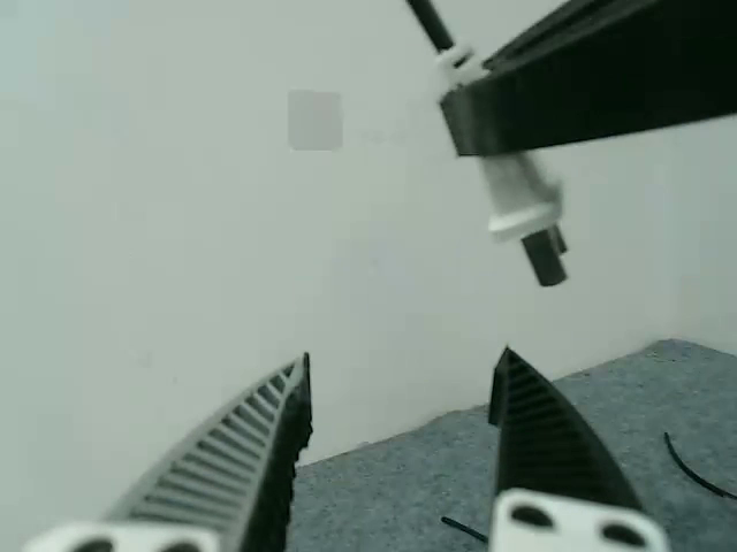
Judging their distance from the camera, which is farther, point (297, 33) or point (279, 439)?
point (297, 33)

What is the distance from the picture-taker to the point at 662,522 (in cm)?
41.7

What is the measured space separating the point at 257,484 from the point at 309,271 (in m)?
0.460

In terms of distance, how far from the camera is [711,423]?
0.550m

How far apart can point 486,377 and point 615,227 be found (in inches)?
10.94

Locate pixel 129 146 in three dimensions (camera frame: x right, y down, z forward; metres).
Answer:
(-0.206, -0.114, 0.456)

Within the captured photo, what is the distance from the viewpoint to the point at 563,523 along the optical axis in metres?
0.076

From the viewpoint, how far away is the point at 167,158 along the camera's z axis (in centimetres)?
47.0

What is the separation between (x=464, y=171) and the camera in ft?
1.983

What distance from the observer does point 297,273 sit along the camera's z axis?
1.759ft

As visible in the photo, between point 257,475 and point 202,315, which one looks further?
point 202,315

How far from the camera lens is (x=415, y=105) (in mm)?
567

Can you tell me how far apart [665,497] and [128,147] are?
1.817ft

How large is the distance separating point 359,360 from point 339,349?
0.030 meters

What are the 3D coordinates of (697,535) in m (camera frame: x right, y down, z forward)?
(0.256, 0.199, 0.398)

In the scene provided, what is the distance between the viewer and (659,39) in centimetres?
7.1

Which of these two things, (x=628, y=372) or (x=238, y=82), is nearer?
(x=238, y=82)

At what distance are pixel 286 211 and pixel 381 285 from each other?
0.448 ft

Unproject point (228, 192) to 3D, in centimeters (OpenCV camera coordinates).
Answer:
(-13.1, -8.1, 49.7)

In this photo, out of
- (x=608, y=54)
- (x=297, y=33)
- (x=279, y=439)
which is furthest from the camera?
(x=297, y=33)

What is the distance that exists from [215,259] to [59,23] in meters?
0.230

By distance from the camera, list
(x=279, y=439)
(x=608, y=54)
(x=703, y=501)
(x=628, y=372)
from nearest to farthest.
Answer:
(x=608, y=54) < (x=279, y=439) < (x=703, y=501) < (x=628, y=372)

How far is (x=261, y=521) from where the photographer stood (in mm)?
83
